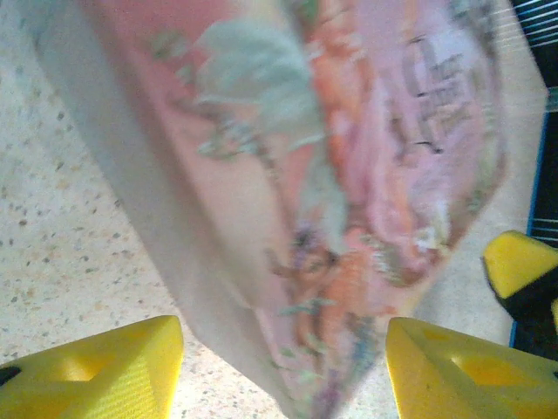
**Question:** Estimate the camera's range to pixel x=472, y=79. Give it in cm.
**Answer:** 20.1 centimeters

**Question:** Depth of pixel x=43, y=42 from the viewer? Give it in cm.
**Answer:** 13.4 centimeters

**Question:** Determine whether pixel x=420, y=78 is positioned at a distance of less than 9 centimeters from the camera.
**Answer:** no

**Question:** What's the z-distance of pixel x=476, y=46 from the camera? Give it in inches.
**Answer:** 7.9 inches

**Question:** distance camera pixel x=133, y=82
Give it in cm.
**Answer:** 8.6 centimeters

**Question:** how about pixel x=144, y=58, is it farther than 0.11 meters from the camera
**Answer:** no

